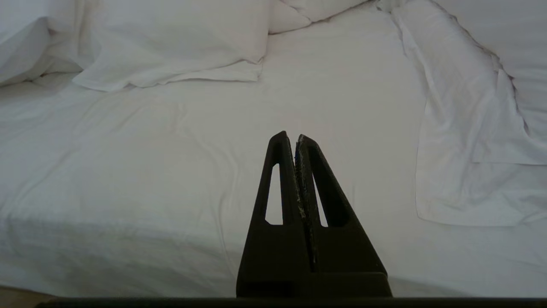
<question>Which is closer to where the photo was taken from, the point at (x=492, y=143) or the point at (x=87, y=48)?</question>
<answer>the point at (x=492, y=143)</answer>
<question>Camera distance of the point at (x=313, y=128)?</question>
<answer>507 millimetres</answer>
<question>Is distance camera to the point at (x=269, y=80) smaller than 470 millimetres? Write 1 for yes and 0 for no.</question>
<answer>0</answer>
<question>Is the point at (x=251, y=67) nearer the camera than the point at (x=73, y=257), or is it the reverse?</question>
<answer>the point at (x=73, y=257)</answer>
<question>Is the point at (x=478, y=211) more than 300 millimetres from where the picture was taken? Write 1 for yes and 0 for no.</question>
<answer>1</answer>
